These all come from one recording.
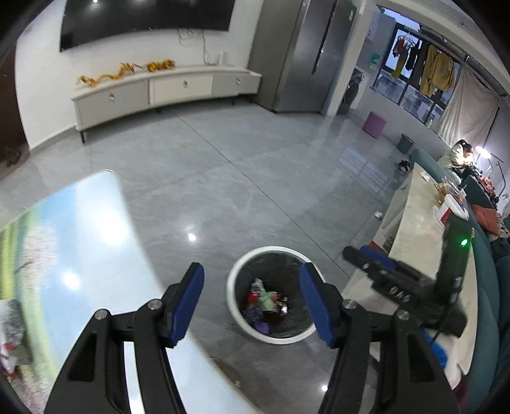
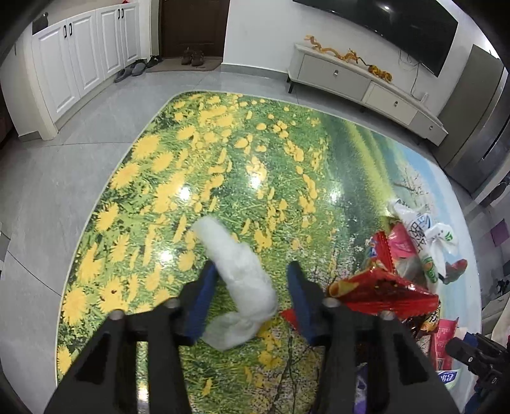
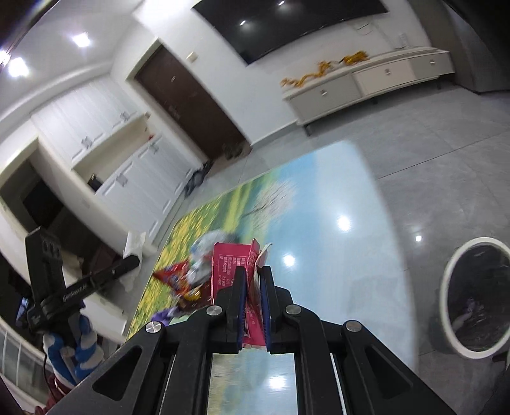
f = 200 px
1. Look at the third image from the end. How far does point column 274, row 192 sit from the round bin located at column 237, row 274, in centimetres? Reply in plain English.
Straight-line distance, the round bin located at column 237, row 274 to point column 274, row 192: 70.3 centimeters.
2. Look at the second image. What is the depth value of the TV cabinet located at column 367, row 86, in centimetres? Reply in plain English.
The image puts the TV cabinet located at column 367, row 86 at a depth of 114.1 centimeters.
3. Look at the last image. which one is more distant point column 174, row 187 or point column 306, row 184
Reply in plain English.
Of point column 174, row 187 and point column 306, row 184, the more remote from the camera is point column 174, row 187.
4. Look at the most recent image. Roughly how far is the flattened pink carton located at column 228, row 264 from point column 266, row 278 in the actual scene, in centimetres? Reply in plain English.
Measured in 3D, the distance from the flattened pink carton located at column 228, row 264 to point column 266, row 278 is 3.1 centimeters.
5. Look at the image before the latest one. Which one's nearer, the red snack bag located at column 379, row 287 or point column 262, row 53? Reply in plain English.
Of the red snack bag located at column 379, row 287 and point column 262, row 53, the shallower in depth is the red snack bag located at column 379, row 287.
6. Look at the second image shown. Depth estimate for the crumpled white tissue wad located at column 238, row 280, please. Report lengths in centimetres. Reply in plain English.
The camera is separated from the crumpled white tissue wad located at column 238, row 280 by 11.0 centimeters.
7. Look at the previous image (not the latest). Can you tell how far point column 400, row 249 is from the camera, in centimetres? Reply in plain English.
The z-distance from the camera to point column 400, row 249 is 12.9 centimeters.
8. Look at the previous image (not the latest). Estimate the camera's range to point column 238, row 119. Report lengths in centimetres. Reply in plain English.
The z-distance from the camera to point column 238, row 119 is 22.7 centimeters.
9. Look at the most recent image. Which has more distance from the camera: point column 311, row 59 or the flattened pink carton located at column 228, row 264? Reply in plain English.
Checking the flattened pink carton located at column 228, row 264 against point column 311, row 59, the farther from the camera turns out to be point column 311, row 59.
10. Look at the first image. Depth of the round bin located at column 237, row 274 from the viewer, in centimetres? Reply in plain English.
Looking through the camera, the round bin located at column 237, row 274 is about 43.4 centimeters away.
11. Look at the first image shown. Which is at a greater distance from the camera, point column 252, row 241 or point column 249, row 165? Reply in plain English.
Seen from the camera, of point column 252, row 241 and point column 249, row 165 the further one is point column 249, row 165.
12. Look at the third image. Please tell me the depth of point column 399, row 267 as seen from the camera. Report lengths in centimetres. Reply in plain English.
The image puts point column 399, row 267 at a depth of 16.0 centimeters.
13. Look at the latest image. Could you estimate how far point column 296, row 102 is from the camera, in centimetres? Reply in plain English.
The depth at point column 296, row 102 is 136.1 centimeters.
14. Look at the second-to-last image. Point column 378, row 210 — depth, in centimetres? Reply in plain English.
Point column 378, row 210 lies at roughly 18.2 centimeters from the camera.
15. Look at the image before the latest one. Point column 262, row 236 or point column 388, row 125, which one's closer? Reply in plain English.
Of point column 388, row 125 and point column 262, row 236, the one in front from the camera's view is point column 262, row 236.
